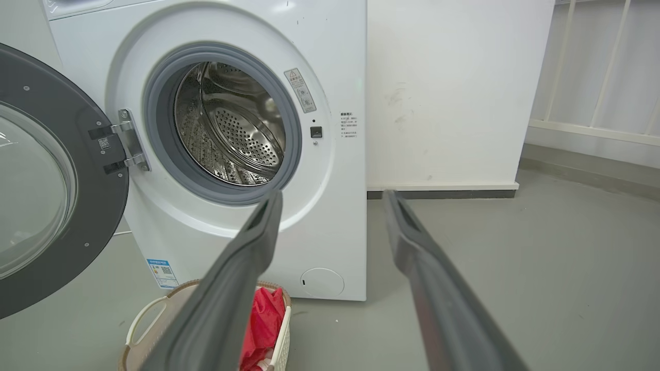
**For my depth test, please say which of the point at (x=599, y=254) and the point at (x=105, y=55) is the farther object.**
The point at (x=599, y=254).

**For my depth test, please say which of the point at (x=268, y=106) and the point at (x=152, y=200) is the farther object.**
The point at (x=268, y=106).

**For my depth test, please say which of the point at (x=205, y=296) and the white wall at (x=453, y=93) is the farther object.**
The white wall at (x=453, y=93).

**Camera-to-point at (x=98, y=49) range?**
45.0 cm.

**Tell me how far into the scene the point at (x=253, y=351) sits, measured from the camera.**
50.0 cm.

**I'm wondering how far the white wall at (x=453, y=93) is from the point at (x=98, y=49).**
103.5 cm.

